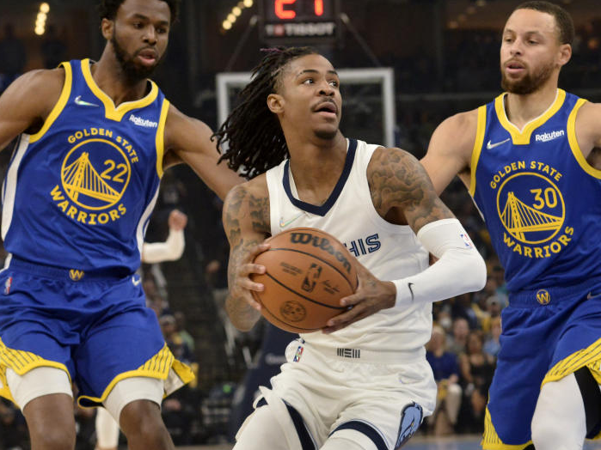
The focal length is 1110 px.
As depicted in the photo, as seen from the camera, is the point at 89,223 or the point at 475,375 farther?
the point at 475,375

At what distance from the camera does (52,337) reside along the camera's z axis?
432 cm

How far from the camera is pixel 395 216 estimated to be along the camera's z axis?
393cm

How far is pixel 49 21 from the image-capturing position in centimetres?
2134

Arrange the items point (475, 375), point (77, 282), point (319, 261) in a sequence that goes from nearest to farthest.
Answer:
1. point (319, 261)
2. point (77, 282)
3. point (475, 375)

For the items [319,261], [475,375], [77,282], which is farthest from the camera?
[475,375]

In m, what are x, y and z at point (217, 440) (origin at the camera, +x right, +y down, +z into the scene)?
(-0.94, 2.48, 12.65)

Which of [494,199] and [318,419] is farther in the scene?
[494,199]

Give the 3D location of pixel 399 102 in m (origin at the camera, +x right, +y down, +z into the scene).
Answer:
(1.83, -2.27, 20.53)

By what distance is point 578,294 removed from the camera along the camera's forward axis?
435 cm

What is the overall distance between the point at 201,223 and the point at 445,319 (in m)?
5.43

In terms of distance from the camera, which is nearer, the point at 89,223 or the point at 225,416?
the point at 89,223

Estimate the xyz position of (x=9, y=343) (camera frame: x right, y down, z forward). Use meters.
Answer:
(-1.12, 0.46, 4.28)

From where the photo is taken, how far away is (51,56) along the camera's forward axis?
20.1 m

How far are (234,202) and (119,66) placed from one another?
104cm

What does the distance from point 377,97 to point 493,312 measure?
11.0 feet

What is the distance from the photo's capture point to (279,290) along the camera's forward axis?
3.50 metres

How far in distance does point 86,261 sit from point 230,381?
994 cm

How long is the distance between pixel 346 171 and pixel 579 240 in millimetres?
1054

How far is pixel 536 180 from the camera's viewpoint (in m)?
4.44

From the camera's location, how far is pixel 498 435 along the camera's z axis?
4.41 metres

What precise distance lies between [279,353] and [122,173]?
5.34m

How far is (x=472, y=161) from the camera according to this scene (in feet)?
15.2
